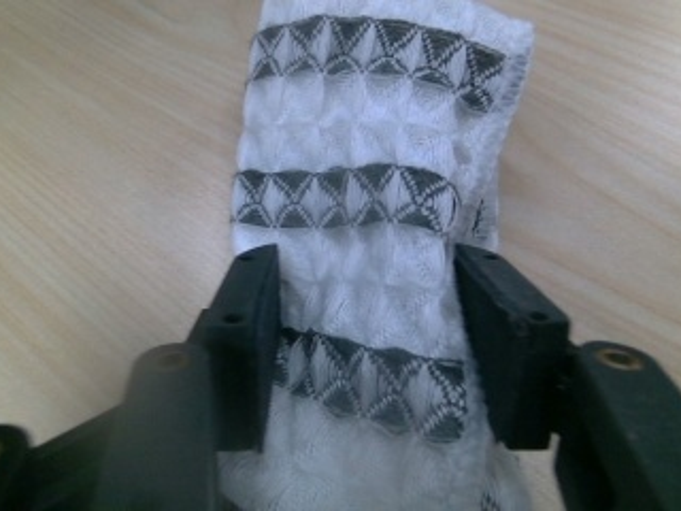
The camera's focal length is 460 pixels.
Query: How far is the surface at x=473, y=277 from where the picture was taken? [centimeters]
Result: 8.5 centimeters from the camera.
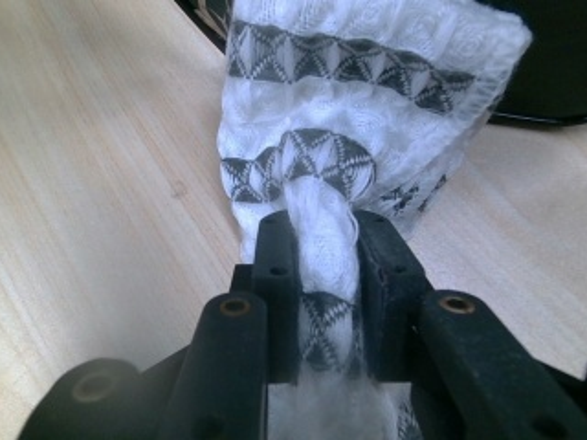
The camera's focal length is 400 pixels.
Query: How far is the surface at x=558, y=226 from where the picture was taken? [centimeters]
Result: 11.9 centimeters from the camera.
